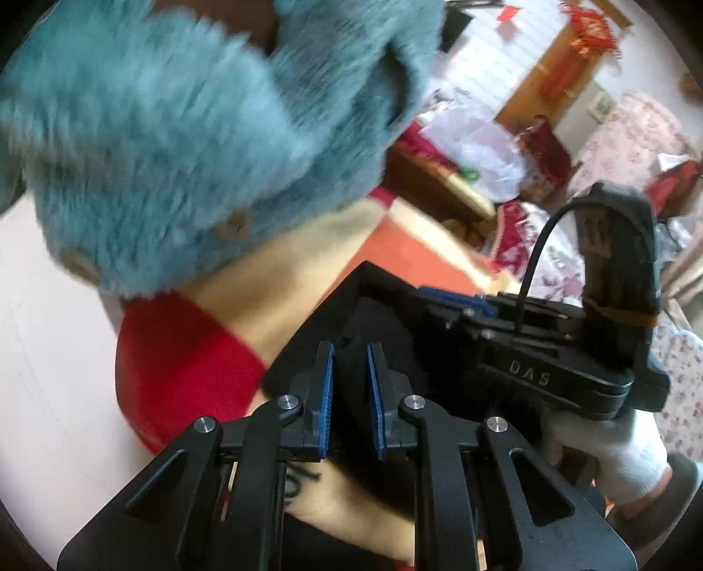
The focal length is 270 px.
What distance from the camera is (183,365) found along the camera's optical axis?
0.409 ft

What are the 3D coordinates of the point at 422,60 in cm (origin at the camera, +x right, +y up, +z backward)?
(7.5, 22.7, -19.3)

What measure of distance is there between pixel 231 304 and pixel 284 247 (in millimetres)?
67

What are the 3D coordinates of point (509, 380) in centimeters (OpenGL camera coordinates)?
(7.1, -4.1, -9.8)

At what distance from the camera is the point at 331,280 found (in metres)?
0.22

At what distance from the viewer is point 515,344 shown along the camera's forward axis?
104mm

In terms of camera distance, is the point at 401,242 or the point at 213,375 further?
the point at 401,242

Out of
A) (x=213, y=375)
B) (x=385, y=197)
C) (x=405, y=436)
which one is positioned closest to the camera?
(x=405, y=436)

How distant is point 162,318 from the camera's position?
134mm

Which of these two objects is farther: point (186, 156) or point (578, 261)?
point (578, 261)

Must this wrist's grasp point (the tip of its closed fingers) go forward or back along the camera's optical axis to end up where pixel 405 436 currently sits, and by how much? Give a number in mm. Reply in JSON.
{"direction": "back", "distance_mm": 63}

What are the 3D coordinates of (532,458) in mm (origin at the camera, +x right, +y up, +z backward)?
(49, -46, -48)

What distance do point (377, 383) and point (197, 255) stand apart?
0.13m

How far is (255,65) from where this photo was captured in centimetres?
8.6

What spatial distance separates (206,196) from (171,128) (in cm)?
4.0

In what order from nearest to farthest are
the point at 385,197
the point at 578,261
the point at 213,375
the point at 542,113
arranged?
the point at 213,375 → the point at 385,197 → the point at 578,261 → the point at 542,113

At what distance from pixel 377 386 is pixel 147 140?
0.386 feet

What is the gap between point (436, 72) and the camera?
1.42 meters

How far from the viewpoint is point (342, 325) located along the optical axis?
0.560 feet

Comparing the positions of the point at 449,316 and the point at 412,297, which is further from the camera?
the point at 412,297

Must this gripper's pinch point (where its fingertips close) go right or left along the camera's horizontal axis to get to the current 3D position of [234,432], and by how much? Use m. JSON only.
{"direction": "left", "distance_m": 0.033}

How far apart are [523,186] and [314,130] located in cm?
157.8

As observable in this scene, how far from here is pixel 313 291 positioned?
0.21m

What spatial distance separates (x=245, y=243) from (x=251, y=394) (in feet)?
0.32

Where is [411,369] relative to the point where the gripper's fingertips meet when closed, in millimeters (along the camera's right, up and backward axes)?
(39, -16, -25)

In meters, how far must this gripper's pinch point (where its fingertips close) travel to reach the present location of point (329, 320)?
0.04

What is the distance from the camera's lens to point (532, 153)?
1078 millimetres
